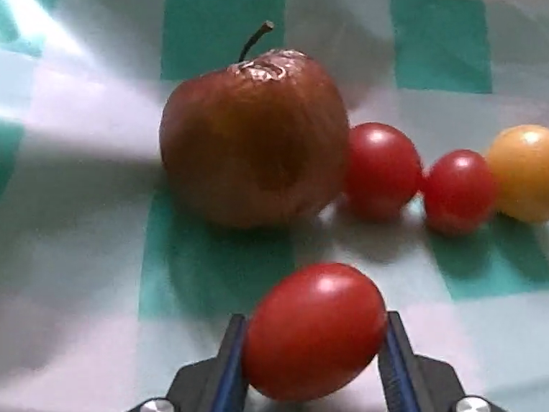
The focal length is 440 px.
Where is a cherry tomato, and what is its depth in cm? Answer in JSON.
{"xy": [314, 332], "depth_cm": 9.8}
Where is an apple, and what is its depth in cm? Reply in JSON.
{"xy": [255, 145], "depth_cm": 13.5}
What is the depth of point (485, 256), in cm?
17.4
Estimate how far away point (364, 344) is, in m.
0.102
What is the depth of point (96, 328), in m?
0.129
